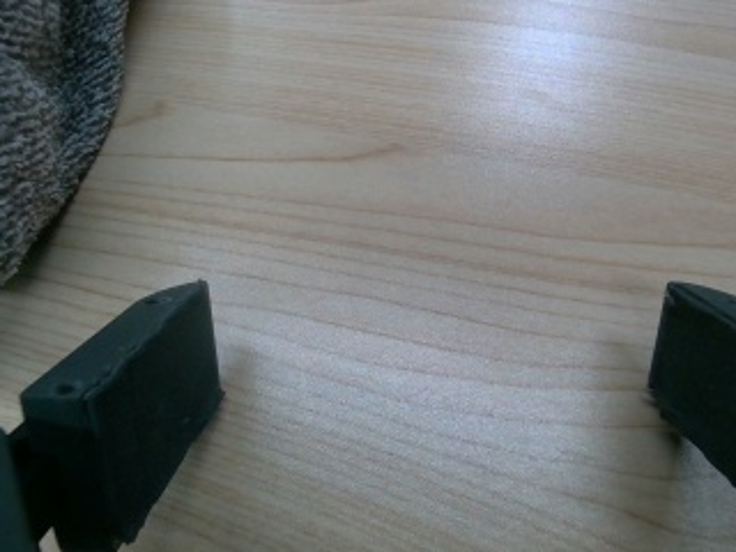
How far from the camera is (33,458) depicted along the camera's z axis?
0.203 feet

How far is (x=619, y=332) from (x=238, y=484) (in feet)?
0.287

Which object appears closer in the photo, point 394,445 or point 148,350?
point 148,350

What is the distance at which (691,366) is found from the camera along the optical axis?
79 millimetres

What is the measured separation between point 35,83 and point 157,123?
0.104 ft

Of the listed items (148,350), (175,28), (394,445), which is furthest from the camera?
(175,28)

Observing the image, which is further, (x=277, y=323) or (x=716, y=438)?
(x=277, y=323)

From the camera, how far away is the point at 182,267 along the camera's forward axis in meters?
0.119

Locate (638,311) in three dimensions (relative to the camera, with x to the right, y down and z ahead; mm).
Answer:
(62, 8, 111)

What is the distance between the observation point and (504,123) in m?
0.135

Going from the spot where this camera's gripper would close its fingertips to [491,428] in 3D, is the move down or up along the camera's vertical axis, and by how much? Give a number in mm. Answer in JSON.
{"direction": "down", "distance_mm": 23}

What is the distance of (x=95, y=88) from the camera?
139 millimetres

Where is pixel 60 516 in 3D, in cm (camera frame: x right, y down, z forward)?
(-3.9, 3.0, 6.4)

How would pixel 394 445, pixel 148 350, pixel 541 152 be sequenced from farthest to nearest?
1. pixel 541 152
2. pixel 394 445
3. pixel 148 350

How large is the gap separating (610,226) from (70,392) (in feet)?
0.376

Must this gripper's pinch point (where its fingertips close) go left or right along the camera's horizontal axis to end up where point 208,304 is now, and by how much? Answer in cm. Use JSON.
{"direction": "left", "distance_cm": 4.2}

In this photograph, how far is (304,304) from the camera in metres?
0.115

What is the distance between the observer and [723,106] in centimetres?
13.4

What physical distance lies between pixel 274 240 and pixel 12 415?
0.066m

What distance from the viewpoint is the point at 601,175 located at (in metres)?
0.125

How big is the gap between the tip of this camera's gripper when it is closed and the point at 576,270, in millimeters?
37

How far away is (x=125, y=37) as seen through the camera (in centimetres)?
15.6

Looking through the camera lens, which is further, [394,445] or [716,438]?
[394,445]

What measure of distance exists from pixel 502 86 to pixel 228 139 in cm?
7.8

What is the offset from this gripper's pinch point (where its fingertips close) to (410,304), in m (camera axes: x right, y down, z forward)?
(-0.004, -0.002, 0.003)

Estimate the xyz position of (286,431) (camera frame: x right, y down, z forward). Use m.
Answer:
(-0.017, 0.032, 0.103)

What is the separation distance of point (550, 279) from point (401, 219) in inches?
1.52
